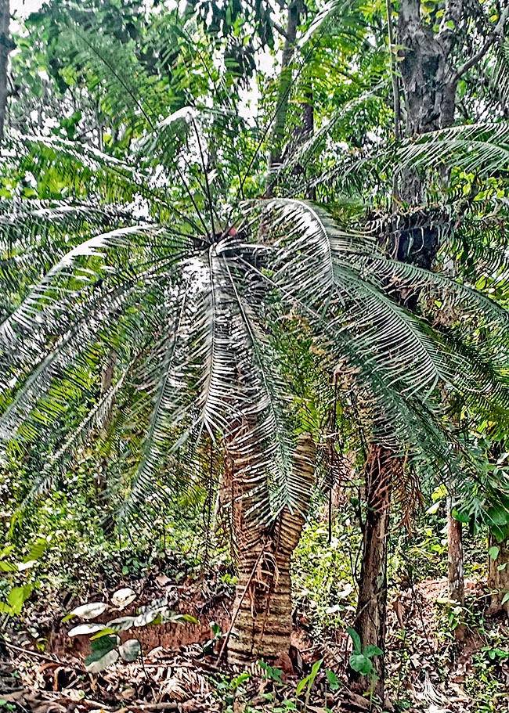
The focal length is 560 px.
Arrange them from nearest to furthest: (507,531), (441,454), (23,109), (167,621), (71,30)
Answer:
(441,454) < (71,30) < (167,621) < (507,531) < (23,109)

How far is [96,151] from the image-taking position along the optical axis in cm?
257

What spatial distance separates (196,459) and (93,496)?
6.83ft

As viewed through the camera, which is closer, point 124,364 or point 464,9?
point 124,364

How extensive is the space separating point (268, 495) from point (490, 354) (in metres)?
1.06

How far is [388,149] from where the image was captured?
2.33 m

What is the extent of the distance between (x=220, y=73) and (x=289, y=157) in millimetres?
612

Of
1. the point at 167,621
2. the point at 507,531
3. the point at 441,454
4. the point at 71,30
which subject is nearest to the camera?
the point at 441,454

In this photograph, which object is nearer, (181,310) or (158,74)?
(181,310)

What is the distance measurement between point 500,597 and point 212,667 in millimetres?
2370

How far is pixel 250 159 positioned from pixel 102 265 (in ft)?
3.90

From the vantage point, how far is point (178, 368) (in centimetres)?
196

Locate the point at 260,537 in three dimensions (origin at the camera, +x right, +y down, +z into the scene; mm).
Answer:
(30, 921, 2857)

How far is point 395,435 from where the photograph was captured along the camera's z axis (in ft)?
6.45

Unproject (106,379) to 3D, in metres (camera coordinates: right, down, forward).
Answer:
(-0.78, 0.12, 2.96)

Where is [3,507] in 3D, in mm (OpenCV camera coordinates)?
(-1743, 1050, 3896)

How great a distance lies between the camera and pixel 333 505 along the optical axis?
3930 mm

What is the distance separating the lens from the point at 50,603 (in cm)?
422

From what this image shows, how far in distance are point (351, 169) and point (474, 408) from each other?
116 centimetres

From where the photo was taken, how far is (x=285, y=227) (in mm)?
2320

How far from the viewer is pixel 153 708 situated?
268 centimetres

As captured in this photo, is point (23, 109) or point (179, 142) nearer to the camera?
point (179, 142)

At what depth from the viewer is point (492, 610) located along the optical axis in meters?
4.29
